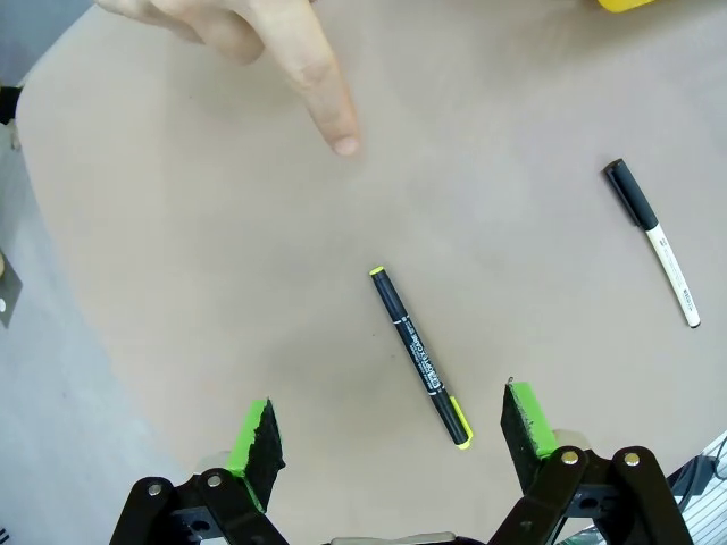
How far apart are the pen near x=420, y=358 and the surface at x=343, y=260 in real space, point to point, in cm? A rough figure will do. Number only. 8
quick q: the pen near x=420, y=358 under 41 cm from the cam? yep
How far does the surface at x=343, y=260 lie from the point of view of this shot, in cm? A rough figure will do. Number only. 25
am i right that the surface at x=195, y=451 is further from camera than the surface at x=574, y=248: yep
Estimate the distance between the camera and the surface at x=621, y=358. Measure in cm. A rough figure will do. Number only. 24
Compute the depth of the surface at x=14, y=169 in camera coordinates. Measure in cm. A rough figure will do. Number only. 121
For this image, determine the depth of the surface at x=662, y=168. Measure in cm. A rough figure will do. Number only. 22
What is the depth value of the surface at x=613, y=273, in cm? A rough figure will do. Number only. 24
